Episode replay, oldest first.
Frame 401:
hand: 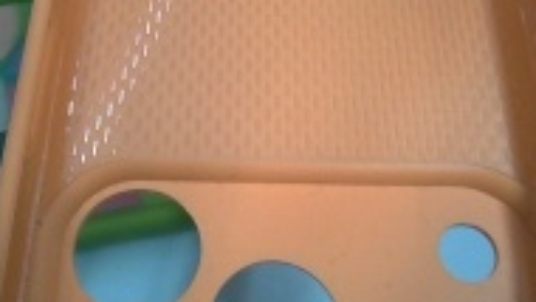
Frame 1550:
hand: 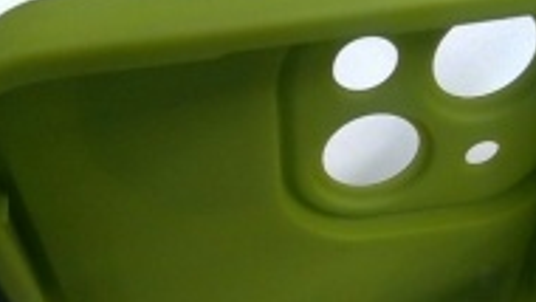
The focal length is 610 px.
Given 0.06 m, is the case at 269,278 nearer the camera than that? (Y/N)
N

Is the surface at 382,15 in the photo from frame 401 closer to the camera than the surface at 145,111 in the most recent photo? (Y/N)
N

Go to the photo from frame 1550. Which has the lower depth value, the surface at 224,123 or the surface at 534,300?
the surface at 224,123

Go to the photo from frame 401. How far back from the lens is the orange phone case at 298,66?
0.094 m

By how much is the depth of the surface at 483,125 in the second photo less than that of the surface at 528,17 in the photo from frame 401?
0.022 m

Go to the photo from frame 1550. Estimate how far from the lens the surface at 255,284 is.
0.086 m

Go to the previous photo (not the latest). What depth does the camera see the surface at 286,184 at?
0.084 m

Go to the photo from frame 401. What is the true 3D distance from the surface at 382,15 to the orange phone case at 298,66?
0.018 m

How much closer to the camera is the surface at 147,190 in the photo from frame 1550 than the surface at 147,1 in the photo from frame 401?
0.023 m

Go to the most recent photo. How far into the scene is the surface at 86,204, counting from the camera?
0.073 m

